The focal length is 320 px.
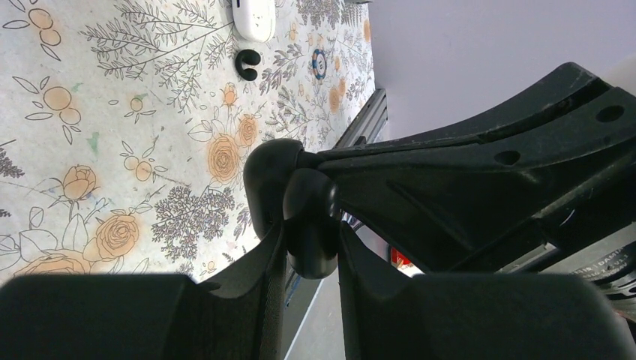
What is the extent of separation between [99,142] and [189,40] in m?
0.10

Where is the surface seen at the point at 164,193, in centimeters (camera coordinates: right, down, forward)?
(-10.8, 0.7, 22.3)

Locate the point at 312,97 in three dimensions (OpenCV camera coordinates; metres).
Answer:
(-0.009, -0.112, 0.423)

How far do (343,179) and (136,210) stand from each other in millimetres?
144

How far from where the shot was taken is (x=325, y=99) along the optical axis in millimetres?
463

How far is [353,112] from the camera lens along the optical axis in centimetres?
57.7

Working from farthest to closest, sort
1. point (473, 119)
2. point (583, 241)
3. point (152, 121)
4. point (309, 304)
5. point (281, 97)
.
point (309, 304) > point (281, 97) > point (152, 121) > point (473, 119) > point (583, 241)

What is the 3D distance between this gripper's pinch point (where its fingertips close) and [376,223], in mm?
29

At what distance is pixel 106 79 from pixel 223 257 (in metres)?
0.17

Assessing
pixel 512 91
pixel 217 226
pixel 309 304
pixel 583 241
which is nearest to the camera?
pixel 583 241

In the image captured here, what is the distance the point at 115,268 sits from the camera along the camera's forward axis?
0.639 feet

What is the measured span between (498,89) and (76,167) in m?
0.75

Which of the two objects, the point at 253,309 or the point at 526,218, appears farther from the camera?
the point at 526,218

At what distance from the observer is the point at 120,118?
0.19 meters

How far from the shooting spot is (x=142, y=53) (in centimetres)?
20.1

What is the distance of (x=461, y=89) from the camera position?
2.331ft

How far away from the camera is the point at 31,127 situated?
0.15 meters

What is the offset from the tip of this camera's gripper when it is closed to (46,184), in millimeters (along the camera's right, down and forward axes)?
(-134, -18, 10)

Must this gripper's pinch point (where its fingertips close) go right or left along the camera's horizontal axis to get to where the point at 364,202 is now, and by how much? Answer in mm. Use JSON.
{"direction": "right", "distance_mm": 22}

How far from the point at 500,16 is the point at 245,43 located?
55.0cm

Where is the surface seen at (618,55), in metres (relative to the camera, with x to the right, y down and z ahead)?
(0.538, -0.231, 0.576)

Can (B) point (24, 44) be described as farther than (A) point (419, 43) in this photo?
No

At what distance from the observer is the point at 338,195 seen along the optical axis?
0.13 m

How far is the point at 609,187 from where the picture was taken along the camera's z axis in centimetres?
11.4

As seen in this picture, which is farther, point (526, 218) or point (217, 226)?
point (217, 226)

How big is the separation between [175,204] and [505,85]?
2.288 feet

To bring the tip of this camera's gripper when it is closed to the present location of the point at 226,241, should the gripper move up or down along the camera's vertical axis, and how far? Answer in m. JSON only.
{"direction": "down", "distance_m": 0.033}
